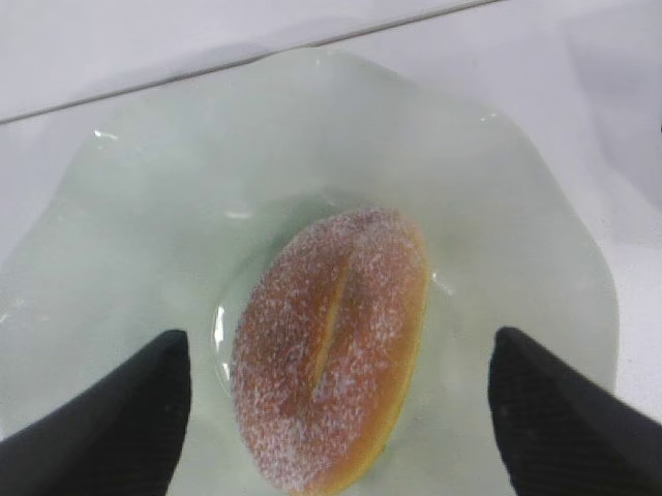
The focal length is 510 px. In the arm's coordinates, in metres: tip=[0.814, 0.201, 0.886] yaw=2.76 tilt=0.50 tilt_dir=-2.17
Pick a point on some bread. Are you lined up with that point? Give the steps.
Bread: pixel (331, 340)
Where the gripper would land: (324, 347)
Gap right in the picture ≈ 0.002 m
Gap up in the picture ≈ 0.002 m
Picture right, in the arm's axes = (cos(yaw), sin(yaw)) = (cos(2.76), sin(2.76)) = (-0.928, 0.372)
Picture up, in the arm's axes = (-sin(yaw), cos(yaw)) = (-0.372, -0.928)
Move = gap right × picture right + gap up × picture up = 0.002 × (-0.928, 0.372) + 0.002 × (-0.372, -0.928) = (-0.003, -0.001) m
New position = tip + move = (0.814, 0.201) + (-0.003, -0.001) = (0.811, 0.200) m
Length of the move = √((-0.003)² + (-0.001)²) = 0.003 m
Lined up (within 0.02 m)? 0.003 < 0.02, so yes
